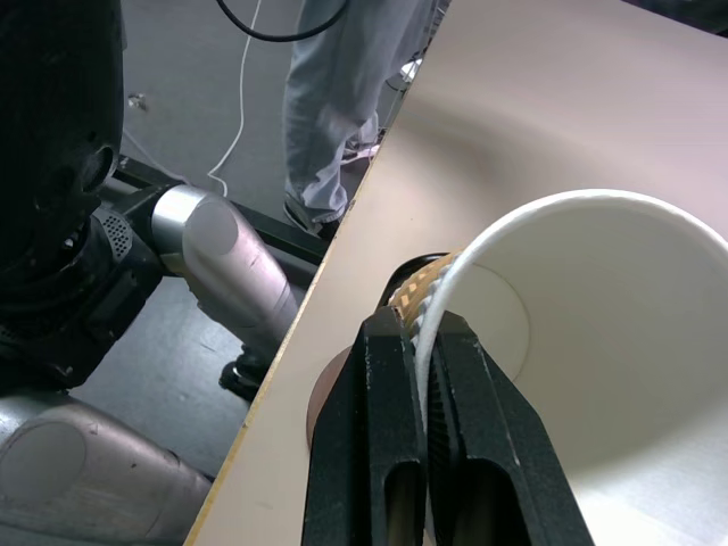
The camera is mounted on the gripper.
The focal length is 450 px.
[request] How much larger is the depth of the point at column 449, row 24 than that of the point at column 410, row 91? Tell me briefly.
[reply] My estimate is 6.7 cm.
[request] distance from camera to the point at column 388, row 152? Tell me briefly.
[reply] The camera is 37.1 cm from the point at column 388, row 152.
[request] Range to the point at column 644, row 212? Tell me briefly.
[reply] Depth: 7.4 cm.
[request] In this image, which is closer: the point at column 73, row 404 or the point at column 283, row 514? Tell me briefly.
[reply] The point at column 283, row 514 is in front.
